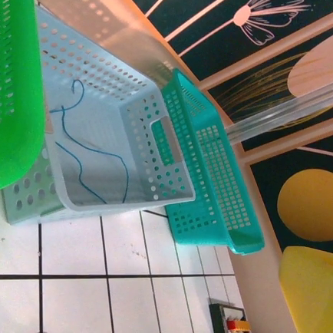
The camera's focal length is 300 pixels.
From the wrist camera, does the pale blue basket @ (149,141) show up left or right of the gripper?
Right.
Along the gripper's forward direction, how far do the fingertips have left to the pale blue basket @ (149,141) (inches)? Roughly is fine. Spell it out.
Sixteen inches.
